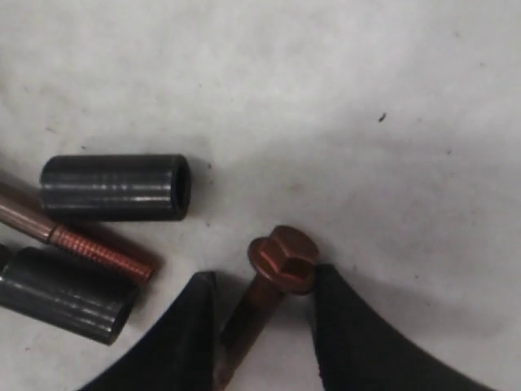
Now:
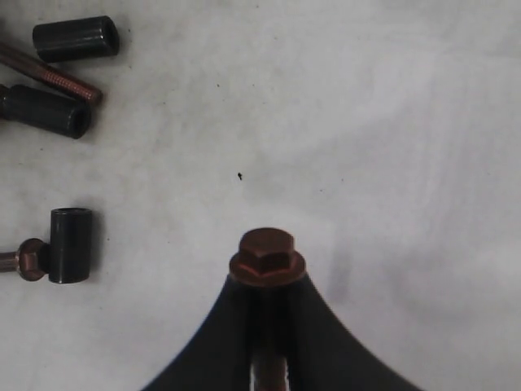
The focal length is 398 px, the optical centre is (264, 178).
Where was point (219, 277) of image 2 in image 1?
out of view
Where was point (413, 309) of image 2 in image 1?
out of view
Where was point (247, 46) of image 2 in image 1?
[410, 207]
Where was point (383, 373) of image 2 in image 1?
on the gripper
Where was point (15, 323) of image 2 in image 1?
out of view
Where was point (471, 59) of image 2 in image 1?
out of view
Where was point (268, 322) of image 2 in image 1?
moved
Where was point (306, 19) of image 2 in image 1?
out of view
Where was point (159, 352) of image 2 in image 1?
out of view
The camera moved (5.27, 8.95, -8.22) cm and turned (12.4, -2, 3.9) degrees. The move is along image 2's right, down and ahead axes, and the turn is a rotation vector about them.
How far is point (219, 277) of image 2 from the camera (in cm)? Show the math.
Match in image 1: out of view, so can't triangulate
Estimated depth: about 19.5 cm
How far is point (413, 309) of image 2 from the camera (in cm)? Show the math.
Match in image 1: out of view, so can't triangulate
Estimated depth: about 19.1 cm
